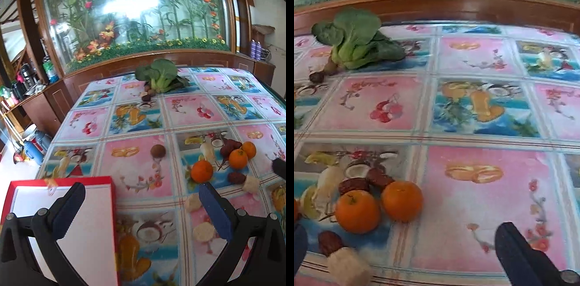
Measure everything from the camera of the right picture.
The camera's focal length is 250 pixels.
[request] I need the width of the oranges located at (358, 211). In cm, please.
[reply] Maybe 3.6 centimetres.
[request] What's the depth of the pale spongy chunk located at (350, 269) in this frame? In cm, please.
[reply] That's 15.2 centimetres.
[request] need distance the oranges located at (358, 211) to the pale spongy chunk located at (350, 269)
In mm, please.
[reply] Somewhere around 44 millimetres.
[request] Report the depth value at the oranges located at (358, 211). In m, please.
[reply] 0.180 metres or so.
